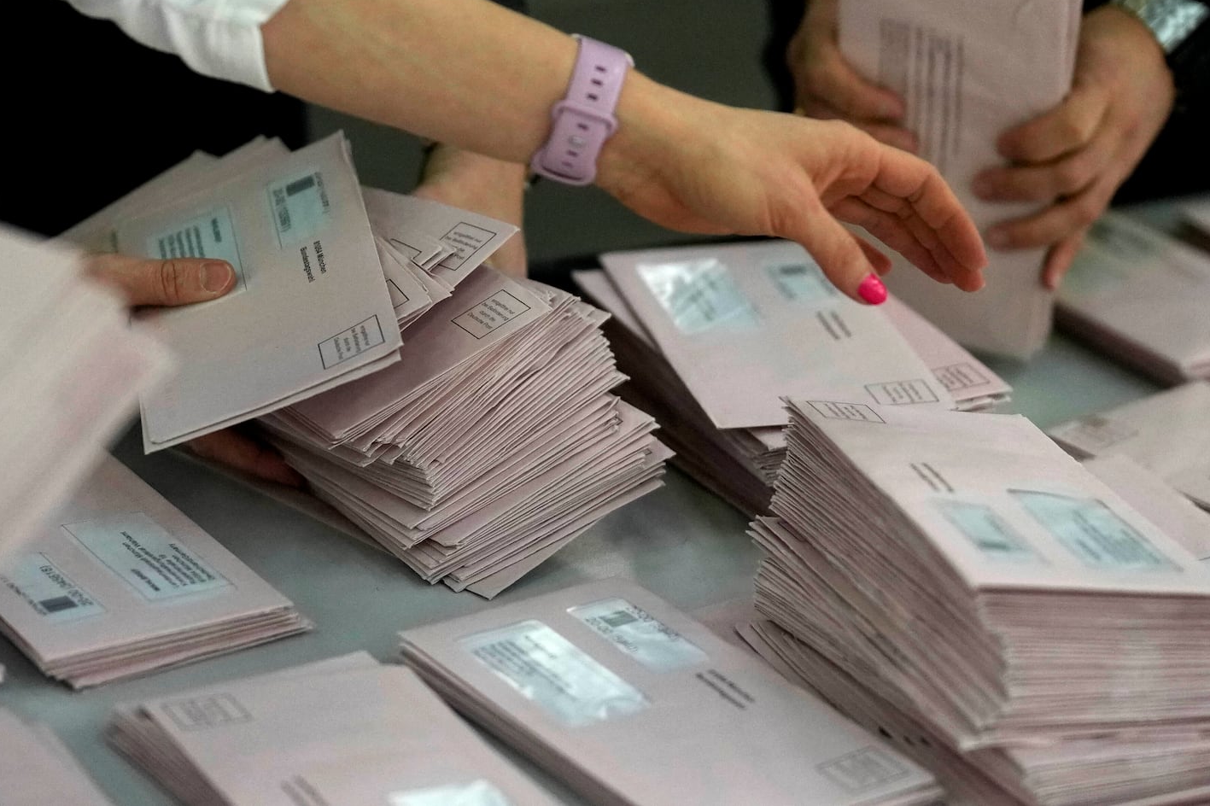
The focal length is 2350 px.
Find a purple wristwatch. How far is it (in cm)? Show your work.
Position in the image: (584, 113)
Edges: (559, 181), (609, 45)
Size in the image = sqrt((609 - 559)**2 + (181 - 45)**2) = 145 px
Physical size ~ 5.6 cm
Depth = focal length * physical size / size in the image = 2350 * 5.6 / 145 = 90.8 cm
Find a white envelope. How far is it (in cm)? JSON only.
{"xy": [965, 84], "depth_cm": 112.3}
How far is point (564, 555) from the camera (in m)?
0.968
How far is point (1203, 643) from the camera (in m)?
0.814
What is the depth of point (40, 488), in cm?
71.3
